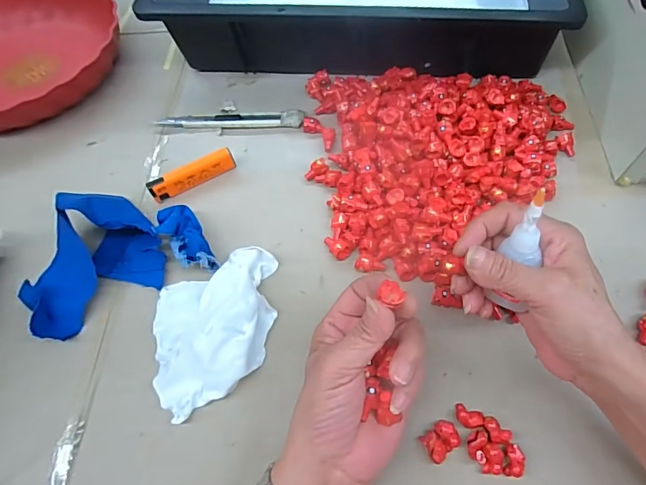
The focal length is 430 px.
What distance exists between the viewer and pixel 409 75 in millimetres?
456

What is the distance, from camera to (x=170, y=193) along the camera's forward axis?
42.7cm

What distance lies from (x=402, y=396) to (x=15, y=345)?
1.032 ft

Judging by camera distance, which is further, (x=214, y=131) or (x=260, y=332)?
(x=214, y=131)

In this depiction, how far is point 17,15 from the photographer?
592 millimetres

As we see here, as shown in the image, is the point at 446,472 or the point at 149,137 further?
the point at 149,137

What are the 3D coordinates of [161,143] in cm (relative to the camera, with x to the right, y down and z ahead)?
(-16.6, -10.7, 47.7)

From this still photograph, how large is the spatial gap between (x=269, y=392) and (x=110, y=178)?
272 mm

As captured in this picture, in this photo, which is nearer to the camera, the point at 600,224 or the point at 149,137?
the point at 600,224

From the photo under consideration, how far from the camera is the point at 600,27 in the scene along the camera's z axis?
39.9 centimetres

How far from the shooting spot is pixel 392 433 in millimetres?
285

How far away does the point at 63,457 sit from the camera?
0.348m

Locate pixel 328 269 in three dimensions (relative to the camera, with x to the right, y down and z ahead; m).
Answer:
(0.008, 0.023, 0.387)

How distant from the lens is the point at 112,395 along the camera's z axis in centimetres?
36.3

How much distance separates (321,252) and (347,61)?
0.229m

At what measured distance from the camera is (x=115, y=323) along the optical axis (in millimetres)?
389

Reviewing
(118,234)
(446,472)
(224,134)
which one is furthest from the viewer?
(224,134)

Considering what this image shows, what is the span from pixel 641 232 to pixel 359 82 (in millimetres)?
328

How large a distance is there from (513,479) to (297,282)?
8.71 inches

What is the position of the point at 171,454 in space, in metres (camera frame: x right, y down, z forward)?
(-0.103, 0.147, 0.334)

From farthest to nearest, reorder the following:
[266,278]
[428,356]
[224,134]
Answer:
[224,134], [266,278], [428,356]

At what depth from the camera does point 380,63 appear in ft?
1.523

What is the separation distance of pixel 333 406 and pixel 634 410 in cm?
17.7
